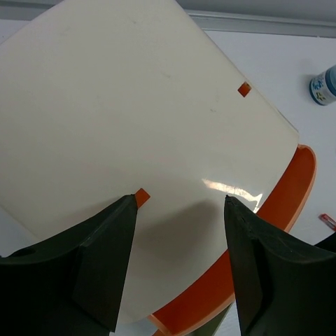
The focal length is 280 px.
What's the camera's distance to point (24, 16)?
about 399 mm
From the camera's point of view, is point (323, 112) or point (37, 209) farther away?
point (323, 112)
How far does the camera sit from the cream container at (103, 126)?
about 151 mm
